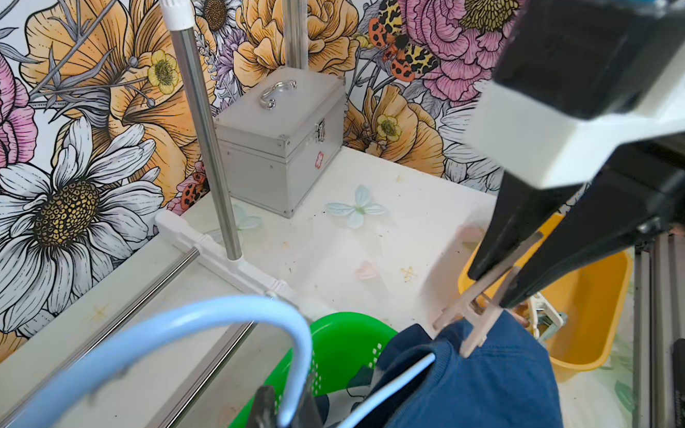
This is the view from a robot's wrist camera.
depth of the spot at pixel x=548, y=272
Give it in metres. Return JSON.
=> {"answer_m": 0.184}
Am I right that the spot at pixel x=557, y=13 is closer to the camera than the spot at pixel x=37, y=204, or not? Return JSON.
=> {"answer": true}
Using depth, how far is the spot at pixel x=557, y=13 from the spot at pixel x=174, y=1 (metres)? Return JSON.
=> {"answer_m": 0.300}
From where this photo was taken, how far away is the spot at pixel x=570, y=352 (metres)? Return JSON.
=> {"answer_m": 0.496}
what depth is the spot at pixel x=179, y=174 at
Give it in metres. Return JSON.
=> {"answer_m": 0.629}
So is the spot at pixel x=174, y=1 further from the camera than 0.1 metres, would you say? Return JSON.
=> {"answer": true}
